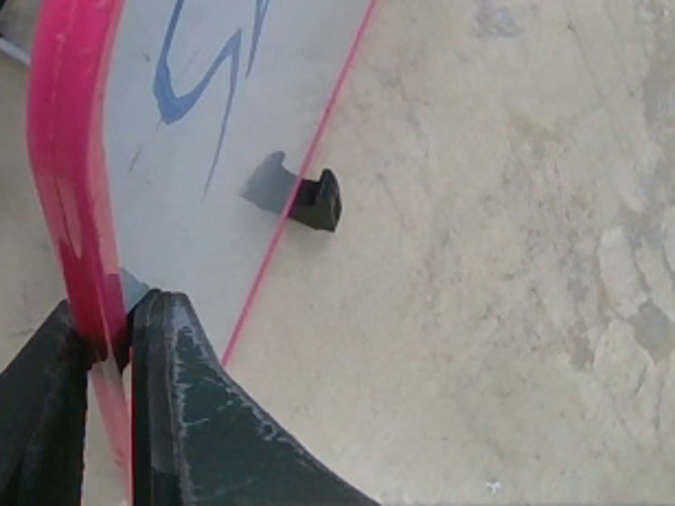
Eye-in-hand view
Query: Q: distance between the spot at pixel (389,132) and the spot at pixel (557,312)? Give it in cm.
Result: 11 centimetres
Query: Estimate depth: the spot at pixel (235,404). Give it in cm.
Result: 10 centimetres
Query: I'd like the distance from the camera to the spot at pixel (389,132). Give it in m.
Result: 0.44 metres
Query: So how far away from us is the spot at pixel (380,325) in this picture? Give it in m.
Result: 0.41 metres
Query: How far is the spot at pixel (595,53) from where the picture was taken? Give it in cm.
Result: 52 centimetres
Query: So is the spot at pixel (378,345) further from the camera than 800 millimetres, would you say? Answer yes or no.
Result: no
